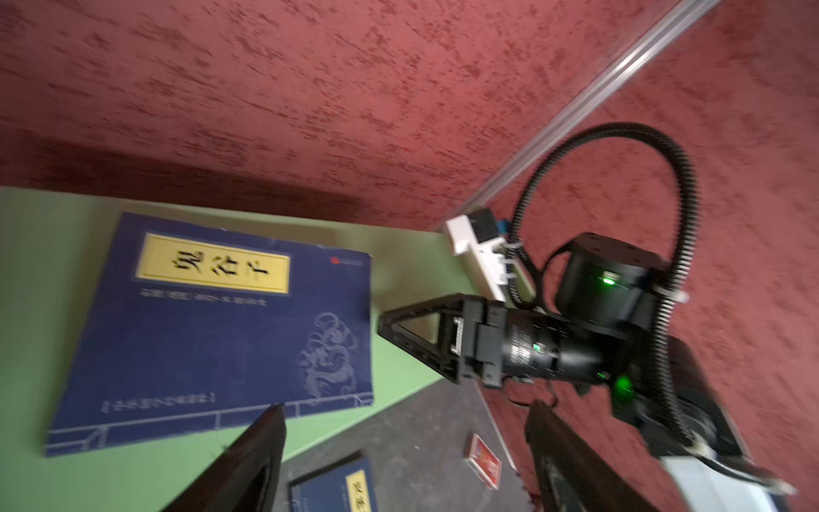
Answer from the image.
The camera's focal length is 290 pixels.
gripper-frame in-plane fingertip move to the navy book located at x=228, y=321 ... 4.7 inches left / 1.5 inches down
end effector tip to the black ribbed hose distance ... 8.6 inches
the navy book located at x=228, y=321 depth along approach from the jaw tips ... 3.8 inches
